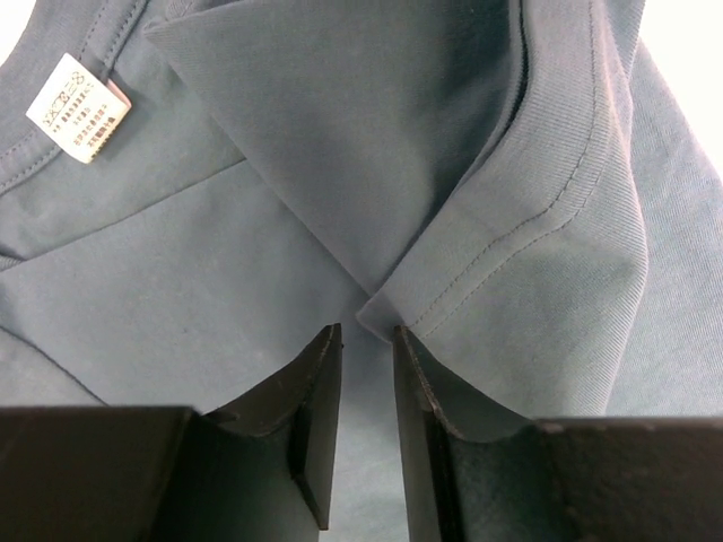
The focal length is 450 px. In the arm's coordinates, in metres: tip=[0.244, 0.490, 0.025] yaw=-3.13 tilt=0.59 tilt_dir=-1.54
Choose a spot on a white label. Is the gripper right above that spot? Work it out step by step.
White label: pixel (76, 110)
Spot straight below the gripper: (366, 326)
Error right in the picture ≈ -0.087 m
Error up in the picture ≈ 0.070 m
Picture right, in the arm's axes = (cos(yaw), sin(yaw)) = (cos(-3.13), sin(-3.13)) = (-1.000, -0.012)
Picture up, in the arm's axes = (-sin(yaw), cos(yaw)) = (0.012, -1.000)
Move = error right * picture right + error up * picture up = -0.087 * (-1.000, -0.012) + 0.070 * (0.012, -1.000) = (0.088, -0.069) m
Goal = tip + move = (0.244, 0.490) + (0.088, -0.069) = (0.332, 0.421) m
Distance to move = sqrt(0.088^2 + (-0.069)^2) = 0.112 m
Lined up (within 0.02 m)? 0.112 >= 0.02, so no
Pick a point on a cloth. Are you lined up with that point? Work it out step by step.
Cloth: pixel (480, 174)
Spot straight below the gripper: (366, 326)
Error right in the picture ≈ 0.034 m
Error up in the picture ≈ 0.052 m
Picture right, in the arm's axes = (cos(yaw), sin(yaw)) = (cos(-3.13), sin(-3.13)) = (-1.000, -0.012)
Picture up, in the arm's axes = (-sin(yaw), cos(yaw)) = (0.012, -1.000)
Move = error right * picture right + error up * picture up = 0.034 * (-1.000, -0.012) + 0.052 * (0.012, -1.000) = (-0.033, -0.052) m
Goal = tip + move = (0.244, 0.490) + (-0.033, -0.052) = (0.211, 0.438) m
Distance to move = sqrt((-0.033)^2 + (-0.052)^2) = 0.062 m
Lined up (within 0.02 m)? 0.062 >= 0.02, so no
